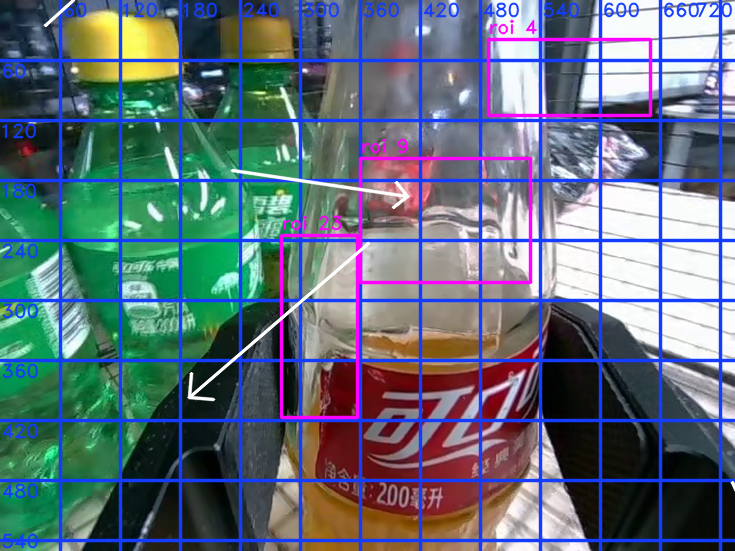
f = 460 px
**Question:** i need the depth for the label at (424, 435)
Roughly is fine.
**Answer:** approx. 7 centimeters

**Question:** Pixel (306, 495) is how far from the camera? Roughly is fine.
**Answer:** approx. 9 centimeters

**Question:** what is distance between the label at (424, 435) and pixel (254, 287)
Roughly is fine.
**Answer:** approx. 11 centimeters

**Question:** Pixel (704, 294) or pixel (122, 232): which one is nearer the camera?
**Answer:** pixel (122, 232)

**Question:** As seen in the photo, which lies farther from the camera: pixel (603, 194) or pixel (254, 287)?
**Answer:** pixel (603, 194)

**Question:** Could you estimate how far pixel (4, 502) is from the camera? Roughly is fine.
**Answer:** approx. 15 centimeters

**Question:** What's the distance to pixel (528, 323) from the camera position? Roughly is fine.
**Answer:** approx. 8 centimeters

